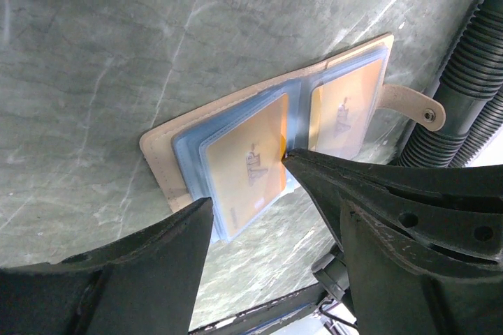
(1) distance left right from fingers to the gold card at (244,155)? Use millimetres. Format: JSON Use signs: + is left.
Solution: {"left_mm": 18}
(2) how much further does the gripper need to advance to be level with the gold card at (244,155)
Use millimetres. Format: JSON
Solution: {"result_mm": 29}
